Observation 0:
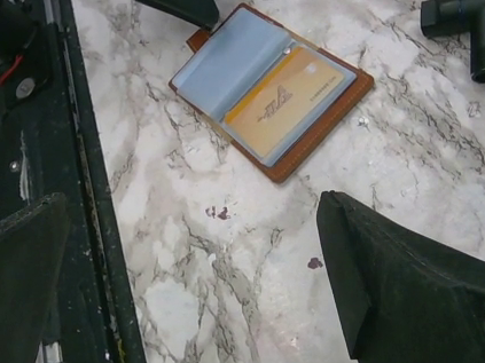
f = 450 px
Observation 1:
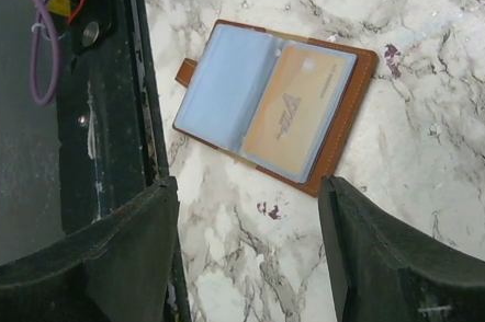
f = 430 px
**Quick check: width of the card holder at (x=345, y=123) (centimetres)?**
10.2 centimetres.

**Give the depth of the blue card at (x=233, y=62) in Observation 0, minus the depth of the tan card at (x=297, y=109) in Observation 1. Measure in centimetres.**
7.6 centimetres.

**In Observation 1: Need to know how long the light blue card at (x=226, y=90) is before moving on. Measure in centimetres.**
9.5 centimetres.

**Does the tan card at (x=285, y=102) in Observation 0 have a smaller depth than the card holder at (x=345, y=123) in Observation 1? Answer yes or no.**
No.

